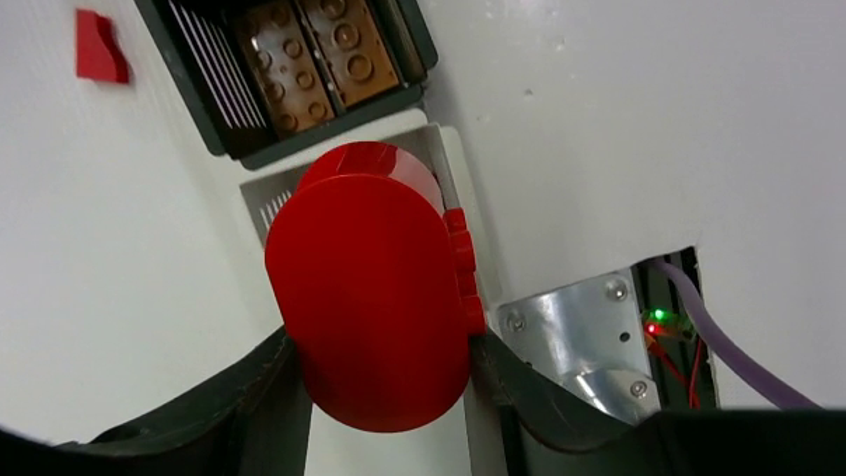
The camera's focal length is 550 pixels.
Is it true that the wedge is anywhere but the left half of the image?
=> no
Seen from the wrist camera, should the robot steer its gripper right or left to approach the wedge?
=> left
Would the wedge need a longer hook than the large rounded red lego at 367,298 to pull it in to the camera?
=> yes
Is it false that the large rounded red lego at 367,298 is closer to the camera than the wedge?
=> no
